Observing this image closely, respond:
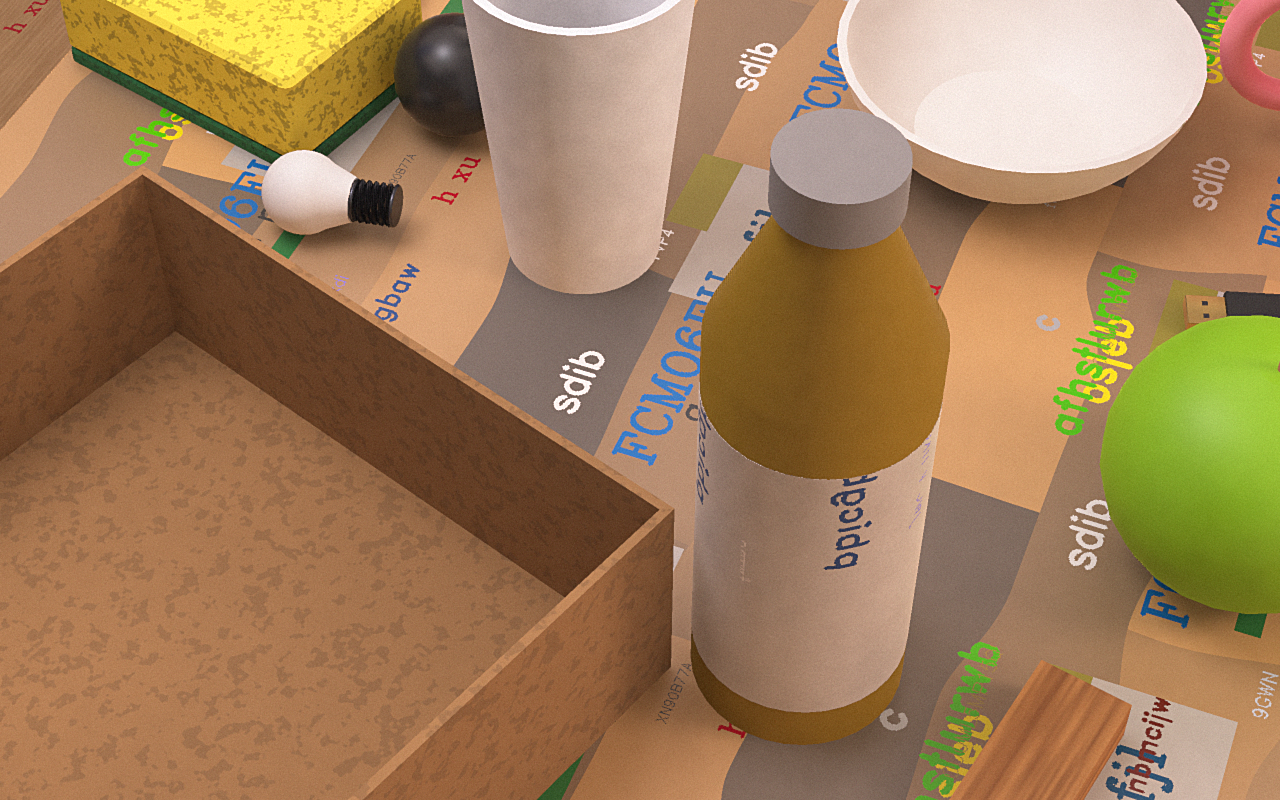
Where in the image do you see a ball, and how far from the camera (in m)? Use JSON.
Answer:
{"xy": [439, 77], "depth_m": 0.734}

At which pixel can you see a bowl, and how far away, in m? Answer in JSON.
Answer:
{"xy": [1025, 88], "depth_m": 0.774}

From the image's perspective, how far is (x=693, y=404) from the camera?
685 millimetres

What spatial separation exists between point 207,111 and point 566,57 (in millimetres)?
172

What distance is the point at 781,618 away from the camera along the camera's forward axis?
22.30 inches

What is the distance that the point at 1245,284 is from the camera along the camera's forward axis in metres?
0.719

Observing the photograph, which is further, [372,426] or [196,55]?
[196,55]

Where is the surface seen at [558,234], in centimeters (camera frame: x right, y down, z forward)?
(-2.4, -4.9, 69.4)

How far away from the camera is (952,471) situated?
0.668m

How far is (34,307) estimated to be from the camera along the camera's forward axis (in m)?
0.644

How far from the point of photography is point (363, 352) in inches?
24.70

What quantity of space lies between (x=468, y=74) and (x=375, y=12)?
0.038m

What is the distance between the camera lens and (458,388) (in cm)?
60.4

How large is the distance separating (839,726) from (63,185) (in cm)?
31.7

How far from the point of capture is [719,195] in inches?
29.33

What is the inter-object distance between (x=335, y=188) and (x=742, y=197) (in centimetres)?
12.9

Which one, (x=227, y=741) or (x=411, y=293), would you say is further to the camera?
(x=411, y=293)

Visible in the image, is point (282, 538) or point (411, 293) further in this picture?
point (411, 293)

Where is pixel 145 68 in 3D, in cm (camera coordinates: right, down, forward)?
(-16.2, -10.8, 76.2)
